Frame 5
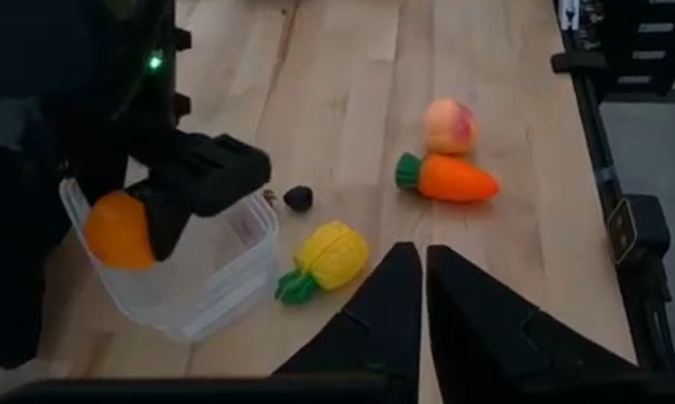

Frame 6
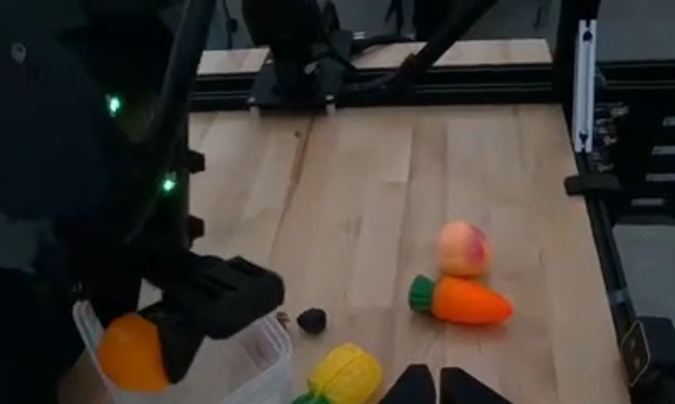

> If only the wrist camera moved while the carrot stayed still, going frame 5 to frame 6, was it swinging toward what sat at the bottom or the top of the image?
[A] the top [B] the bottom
A
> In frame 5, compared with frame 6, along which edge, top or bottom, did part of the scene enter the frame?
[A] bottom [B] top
A
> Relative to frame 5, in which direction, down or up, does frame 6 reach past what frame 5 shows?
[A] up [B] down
A
